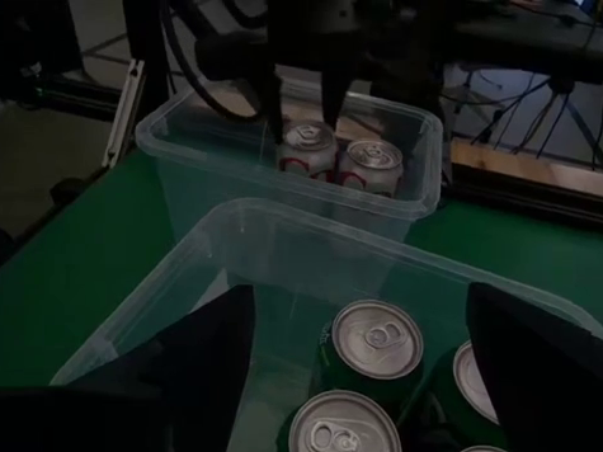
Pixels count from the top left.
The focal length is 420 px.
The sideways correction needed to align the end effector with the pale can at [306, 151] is 0.7 inches left.
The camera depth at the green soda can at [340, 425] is 8.0 inches.
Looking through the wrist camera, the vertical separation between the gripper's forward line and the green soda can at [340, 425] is 4.2 inches down.
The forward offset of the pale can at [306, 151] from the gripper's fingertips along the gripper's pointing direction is 11.7 inches.
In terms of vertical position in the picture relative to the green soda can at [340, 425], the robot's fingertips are further up.
